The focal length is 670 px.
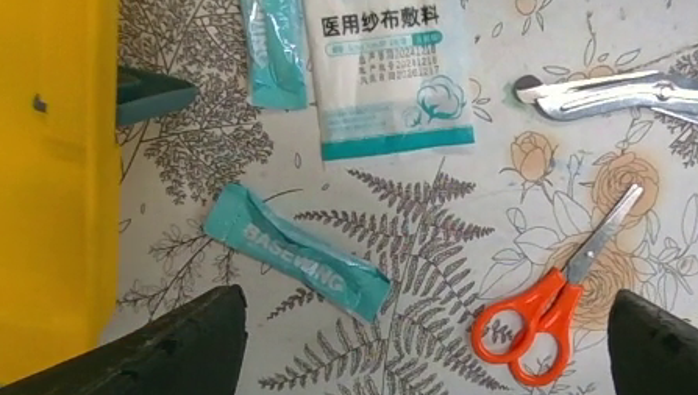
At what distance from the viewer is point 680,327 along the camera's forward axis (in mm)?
111

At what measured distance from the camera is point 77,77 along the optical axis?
17.7 centimetres

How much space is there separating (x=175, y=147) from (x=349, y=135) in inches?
2.68

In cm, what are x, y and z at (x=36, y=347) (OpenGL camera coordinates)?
(-9.2, -4.5, -21.0)

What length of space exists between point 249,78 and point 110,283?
3.84 inches

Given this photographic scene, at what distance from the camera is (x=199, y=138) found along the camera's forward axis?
271 mm

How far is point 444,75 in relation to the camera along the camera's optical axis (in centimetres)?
25.3

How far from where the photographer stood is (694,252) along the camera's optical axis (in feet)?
0.837

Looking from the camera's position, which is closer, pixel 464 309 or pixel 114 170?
pixel 114 170

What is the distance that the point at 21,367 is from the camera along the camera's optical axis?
8.04 inches

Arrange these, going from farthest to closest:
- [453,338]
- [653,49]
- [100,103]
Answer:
[453,338] > [653,49] > [100,103]

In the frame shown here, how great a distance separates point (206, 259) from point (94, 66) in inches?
4.76

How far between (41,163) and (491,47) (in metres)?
0.158

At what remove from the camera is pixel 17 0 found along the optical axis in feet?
0.587

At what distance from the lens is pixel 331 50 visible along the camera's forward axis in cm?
25.8

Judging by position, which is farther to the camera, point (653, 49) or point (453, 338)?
point (453, 338)

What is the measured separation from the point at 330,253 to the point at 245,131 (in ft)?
0.189

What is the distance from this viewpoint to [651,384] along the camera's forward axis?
0.112 meters

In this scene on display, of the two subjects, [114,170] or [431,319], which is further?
[431,319]

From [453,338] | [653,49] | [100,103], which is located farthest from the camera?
[453,338]

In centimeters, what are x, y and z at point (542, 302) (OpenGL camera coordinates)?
(7.7, -4.2, -26.0)

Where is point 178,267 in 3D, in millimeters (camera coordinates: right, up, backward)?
(-67, -28, -279)

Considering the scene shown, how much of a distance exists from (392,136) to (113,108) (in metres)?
0.112
